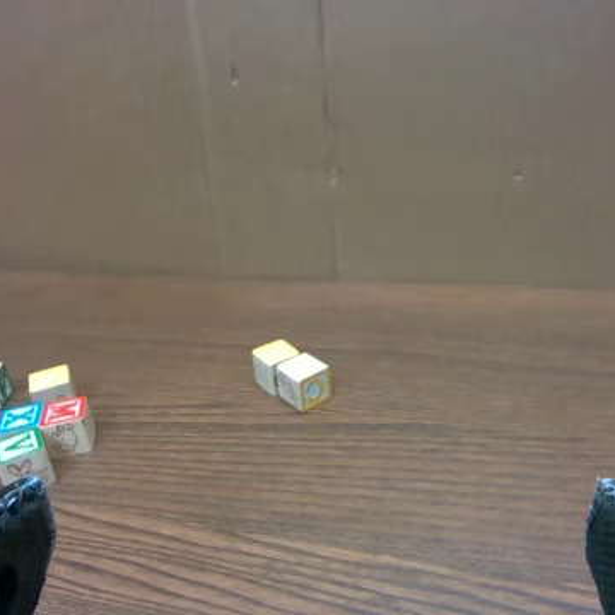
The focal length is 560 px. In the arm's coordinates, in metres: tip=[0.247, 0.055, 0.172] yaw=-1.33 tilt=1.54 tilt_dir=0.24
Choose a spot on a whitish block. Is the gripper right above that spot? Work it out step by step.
Whitish block: at (304, 378)
Spot straight below the gripper: below the image
Gap right in the image: about -0.023 m
Gap up in the image: about 0.280 m
Image right, in the arm's axes = (cos(yaw), sin(yaw)) = (cos(-1.33), sin(-1.33)) = (0.238, -0.971)
Image up, in the arm's axes = (-sin(yaw), cos(yaw)) = (0.971, 0.238)
Move = gap right * image right + gap up * image up = -0.023 * (0.238, -0.971) + 0.280 * (0.971, 0.238) = (0.266, 0.089) m
Goal = tip + move = (0.247, 0.055) + (0.266, 0.089) = (0.513, 0.144) m
Length of the move = sqrt(0.266^2 + 0.089^2) = 0.280 m
Lined up (within 0.02 m)? 0.280 >= 0.02, so no
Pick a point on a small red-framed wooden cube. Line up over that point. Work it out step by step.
Small red-framed wooden cube: at (69, 429)
Spot straight below the gripper: below the image
Gap right in the image: about -0.190 m
Gap up in the image: about 0.240 m
Image right, in the arm's axes = (cos(yaw), sin(yaw)) = (cos(-1.33), sin(-1.33)) = (0.238, -0.971)
Image up, in the arm's axes = (-sin(yaw), cos(yaw)) = (0.971, 0.238)
Move = gap right * image right + gap up * image up = -0.190 * (0.238, -0.971) + 0.240 * (0.971, 0.238) = (0.188, 0.242) m
Goal = tip + move = (0.247, 0.055) + (0.188, 0.242) = (0.435, 0.297) m
Length of the move = sqrt(0.188^2 + 0.242^2) = 0.306 m
Lined up to begin with (within 0.02 m)? 0.306 >= 0.02, so no
